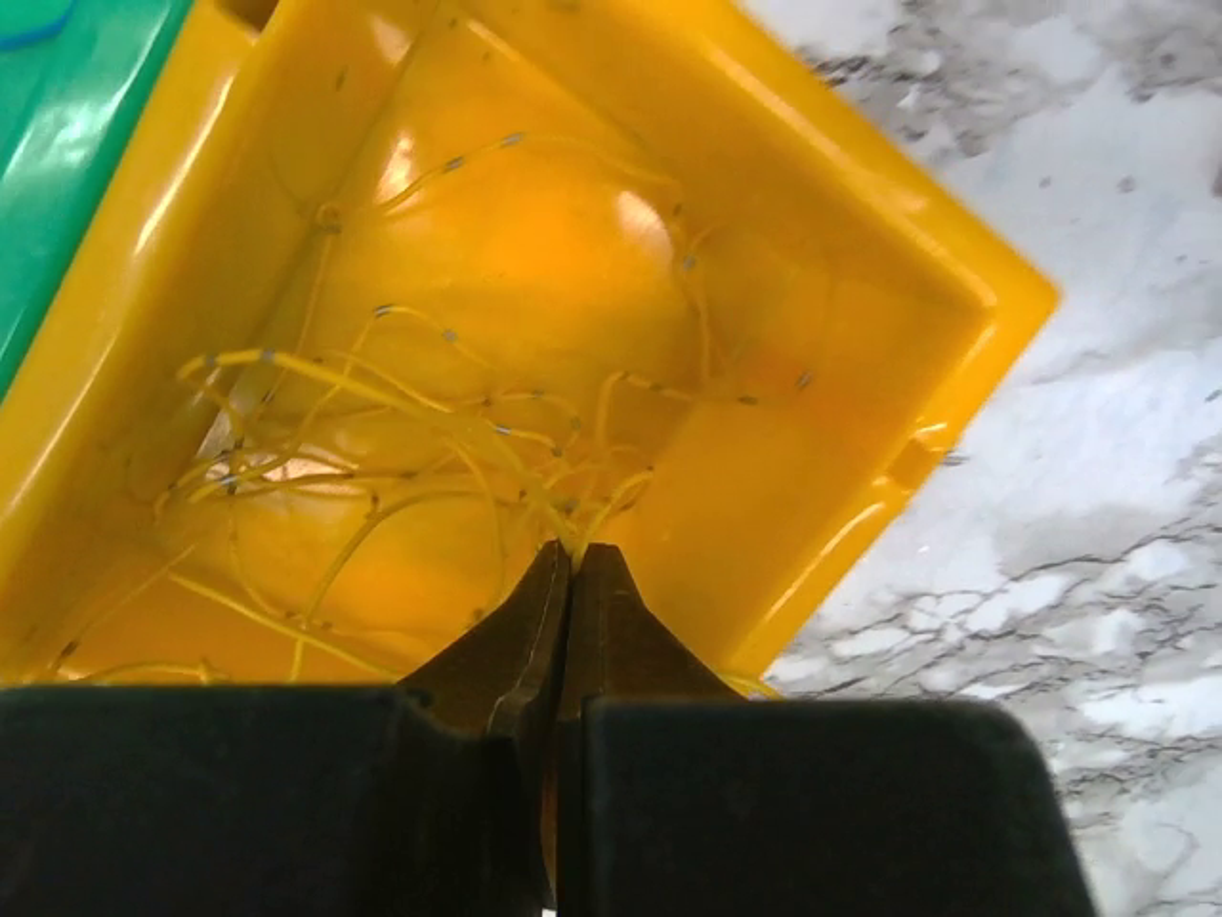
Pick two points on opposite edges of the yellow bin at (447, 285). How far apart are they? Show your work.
Real size ≈ 14.4 cm
Edges: (37, 341), (1028, 341)
Size in the image = 1028 − 37 = 991 px
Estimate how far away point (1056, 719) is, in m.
0.25
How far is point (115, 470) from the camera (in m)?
0.13
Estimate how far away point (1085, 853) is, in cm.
27.2
